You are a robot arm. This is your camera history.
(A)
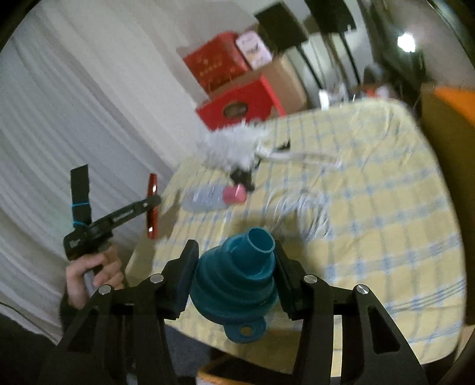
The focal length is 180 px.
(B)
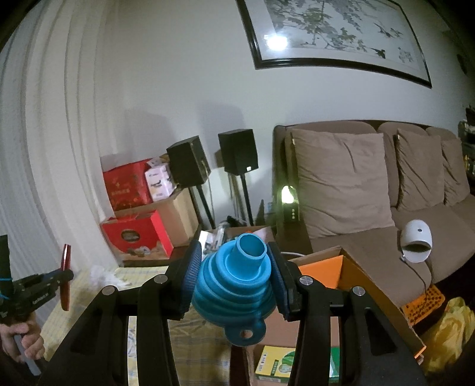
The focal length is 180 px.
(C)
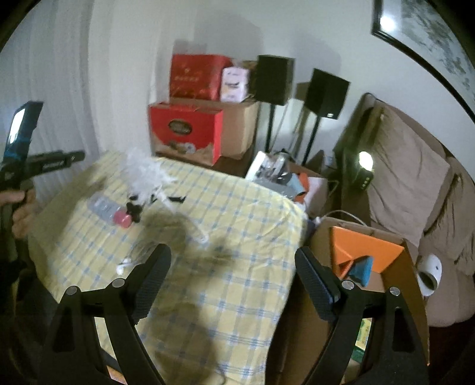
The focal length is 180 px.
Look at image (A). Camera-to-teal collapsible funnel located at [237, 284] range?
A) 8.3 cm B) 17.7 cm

A

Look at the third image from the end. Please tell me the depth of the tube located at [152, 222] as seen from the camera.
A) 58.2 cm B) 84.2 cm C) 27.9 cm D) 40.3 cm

C

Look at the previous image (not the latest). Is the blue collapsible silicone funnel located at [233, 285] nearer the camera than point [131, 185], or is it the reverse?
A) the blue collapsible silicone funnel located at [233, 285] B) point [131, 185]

A

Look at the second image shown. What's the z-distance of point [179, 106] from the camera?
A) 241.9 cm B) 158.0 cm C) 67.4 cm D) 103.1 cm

D

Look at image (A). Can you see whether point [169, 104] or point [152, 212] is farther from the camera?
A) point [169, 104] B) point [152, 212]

A

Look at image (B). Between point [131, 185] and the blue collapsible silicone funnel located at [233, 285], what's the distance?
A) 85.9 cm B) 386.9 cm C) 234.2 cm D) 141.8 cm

A

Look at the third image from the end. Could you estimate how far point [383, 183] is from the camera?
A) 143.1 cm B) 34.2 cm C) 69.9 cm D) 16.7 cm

D

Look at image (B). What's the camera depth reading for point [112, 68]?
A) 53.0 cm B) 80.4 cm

B

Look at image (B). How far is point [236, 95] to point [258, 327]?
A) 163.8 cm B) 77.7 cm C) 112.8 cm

C

